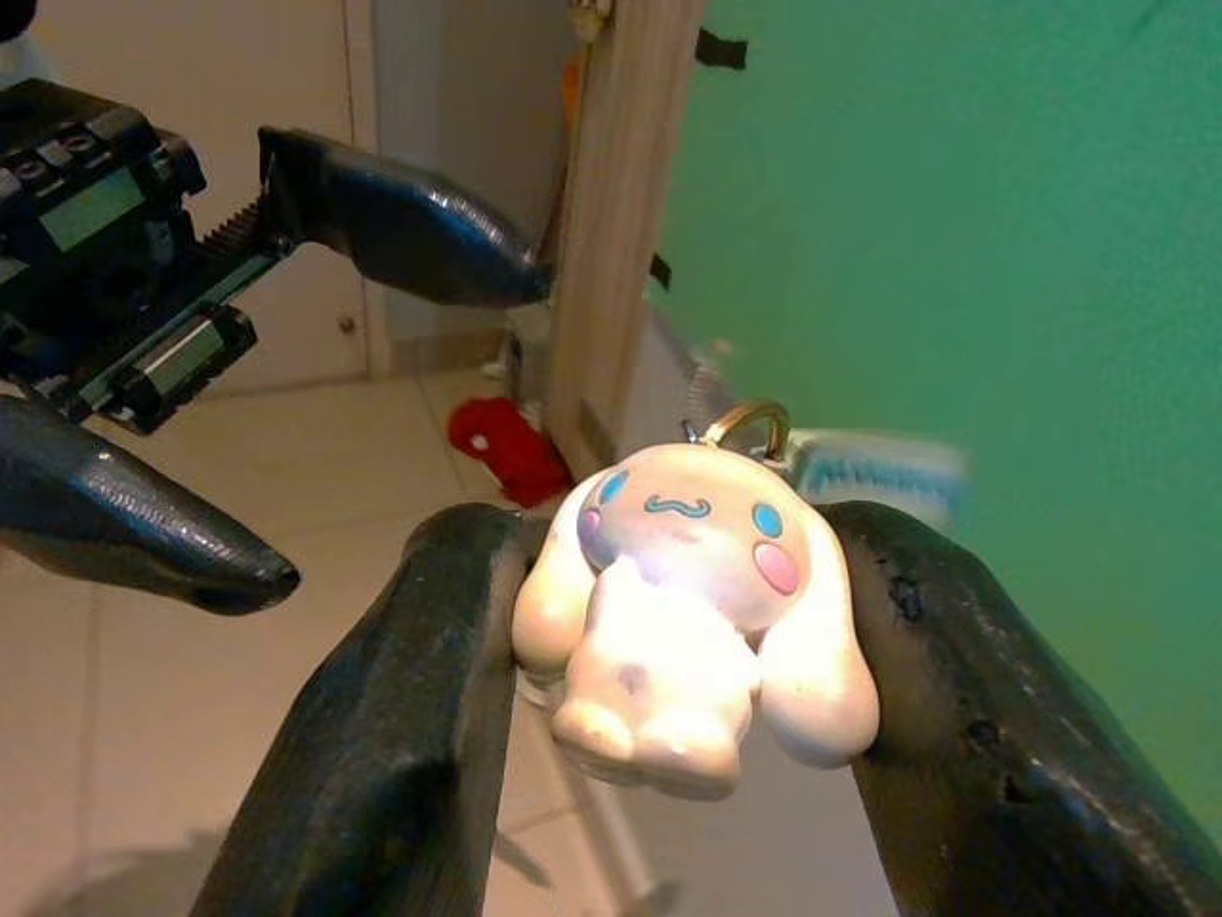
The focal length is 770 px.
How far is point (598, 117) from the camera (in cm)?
97.6
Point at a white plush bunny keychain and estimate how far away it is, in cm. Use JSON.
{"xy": [684, 593], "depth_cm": 7.6}
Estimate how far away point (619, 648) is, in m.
0.074
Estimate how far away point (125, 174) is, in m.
0.145
